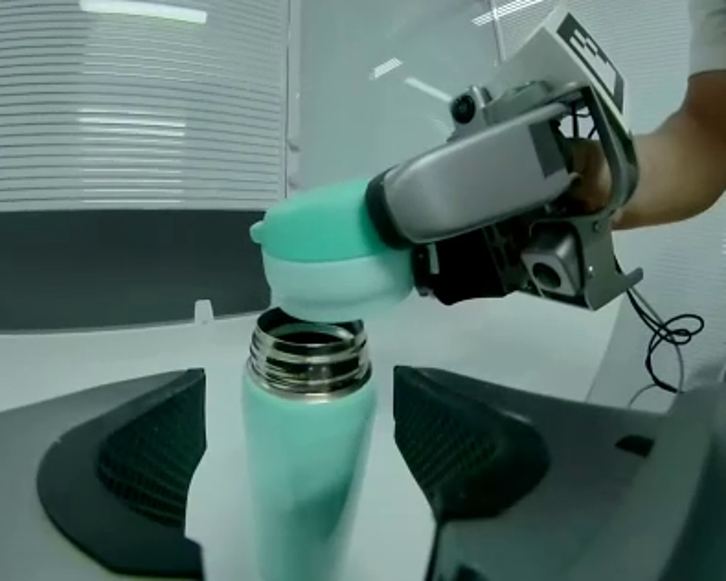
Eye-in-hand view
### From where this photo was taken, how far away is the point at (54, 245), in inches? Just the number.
12.5

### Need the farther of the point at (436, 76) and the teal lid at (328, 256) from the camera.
point at (436, 76)

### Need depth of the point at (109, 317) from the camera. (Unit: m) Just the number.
0.422

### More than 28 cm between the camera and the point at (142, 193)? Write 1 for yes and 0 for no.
1

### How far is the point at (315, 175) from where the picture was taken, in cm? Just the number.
67.4

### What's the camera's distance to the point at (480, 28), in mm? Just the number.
1052

